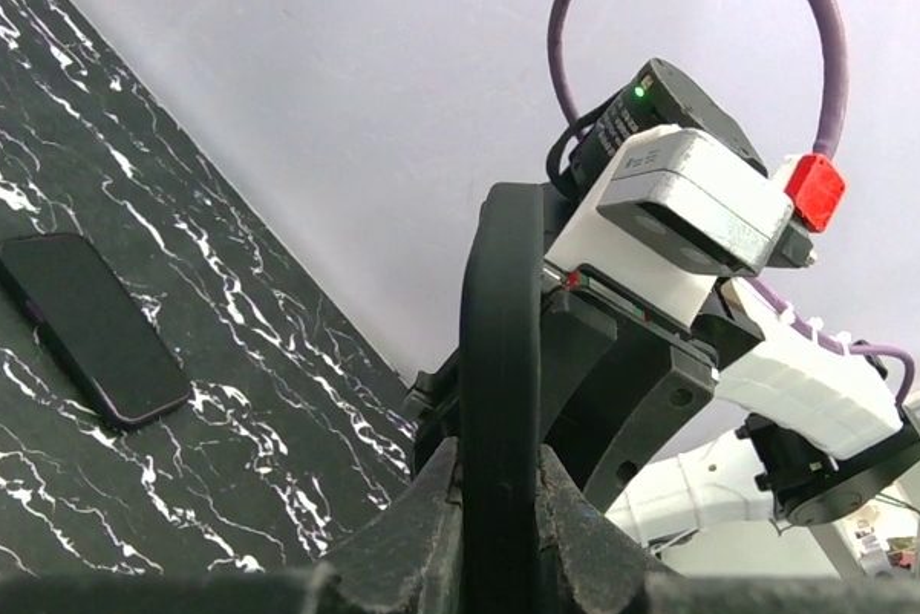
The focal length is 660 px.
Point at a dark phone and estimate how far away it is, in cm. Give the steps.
Pixel: (91, 326)
Opposite edges: (27, 235), (156, 417)
Size in the image = √((156 - 27)² + (417 - 235)²) = 223 px
Real size ≈ 15.3 cm
Distance from the camera = focal length × real size / size in the image = 660 × 15.3 / 223 = 45.3 cm
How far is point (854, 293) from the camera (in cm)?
71.3
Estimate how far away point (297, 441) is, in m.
0.594
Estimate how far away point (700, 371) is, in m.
0.224
